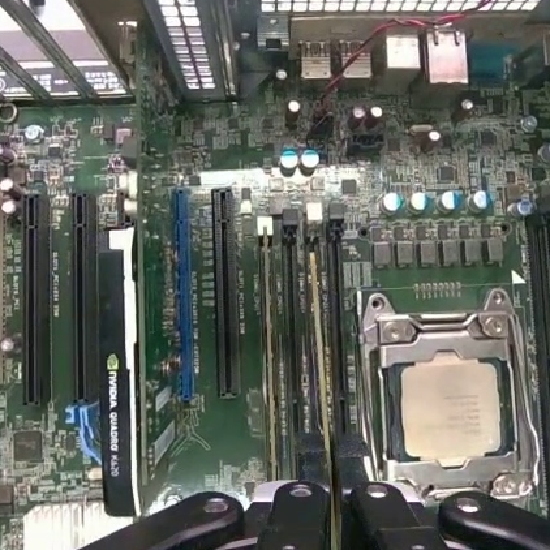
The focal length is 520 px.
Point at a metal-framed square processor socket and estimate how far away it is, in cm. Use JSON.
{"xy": [447, 421], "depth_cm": 22.3}
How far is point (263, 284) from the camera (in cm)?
22.9
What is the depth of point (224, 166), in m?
0.23
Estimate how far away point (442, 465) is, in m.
0.22
